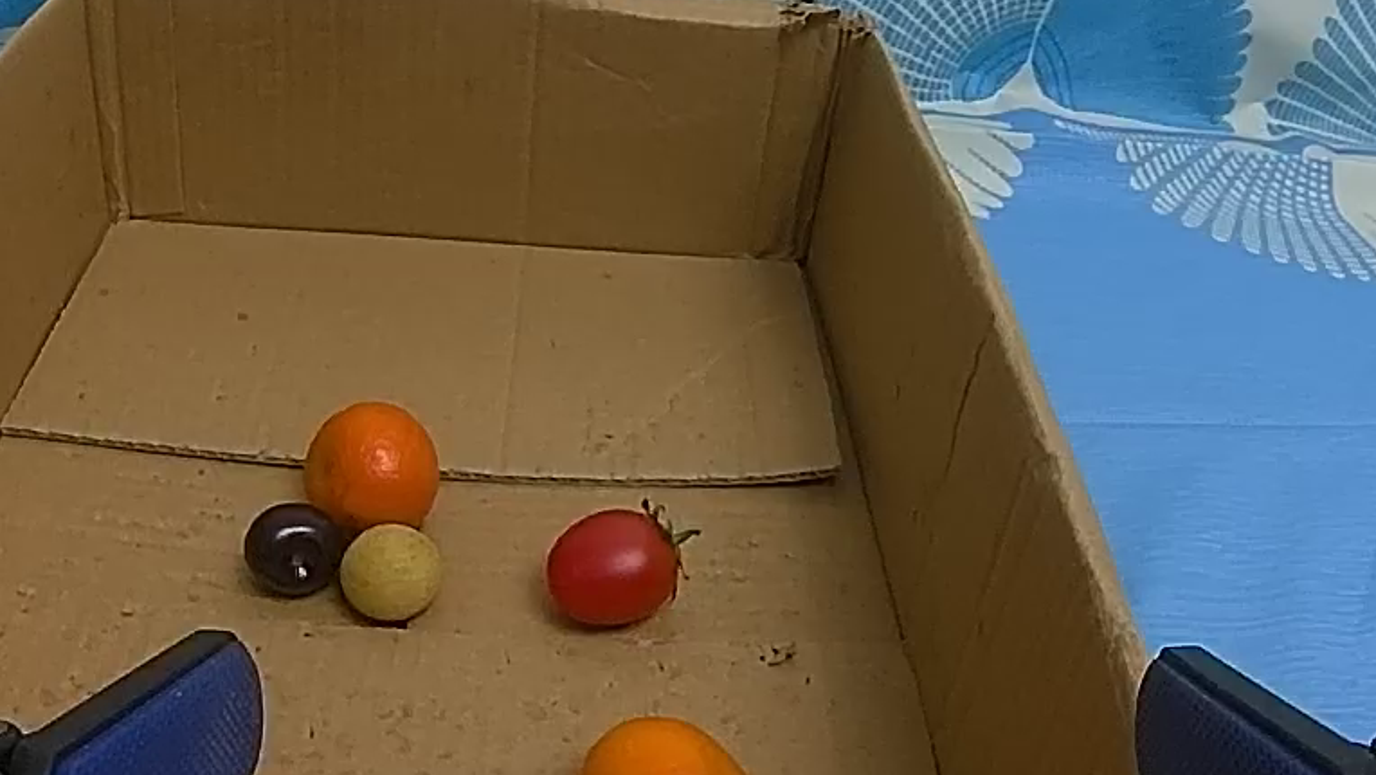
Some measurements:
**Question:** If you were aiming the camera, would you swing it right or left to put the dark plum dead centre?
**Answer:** left

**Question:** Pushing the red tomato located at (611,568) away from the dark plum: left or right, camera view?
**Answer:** right

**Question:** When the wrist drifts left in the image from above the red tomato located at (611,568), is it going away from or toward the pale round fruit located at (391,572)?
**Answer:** toward

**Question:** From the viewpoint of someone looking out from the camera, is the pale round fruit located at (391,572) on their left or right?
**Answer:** left

